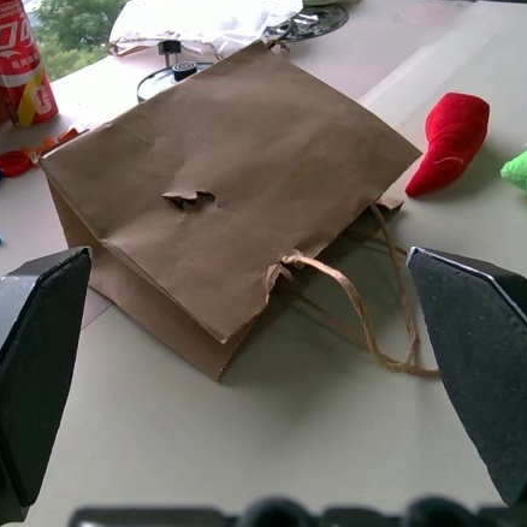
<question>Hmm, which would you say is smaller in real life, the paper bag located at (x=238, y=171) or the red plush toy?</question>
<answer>the red plush toy</answer>
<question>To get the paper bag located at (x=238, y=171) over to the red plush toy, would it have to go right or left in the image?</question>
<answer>right</answer>
